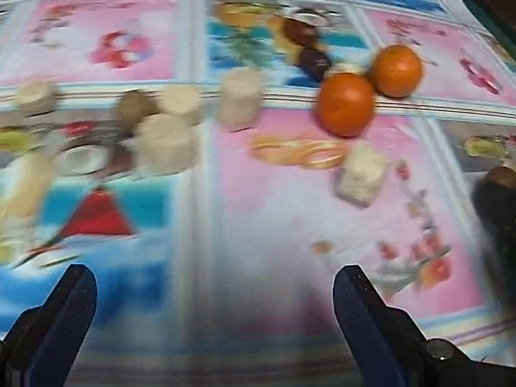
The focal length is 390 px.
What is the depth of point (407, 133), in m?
0.212
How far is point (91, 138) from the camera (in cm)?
19.2
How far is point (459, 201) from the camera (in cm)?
18.1
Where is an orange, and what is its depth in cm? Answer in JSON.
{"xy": [344, 105], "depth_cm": 18.8}
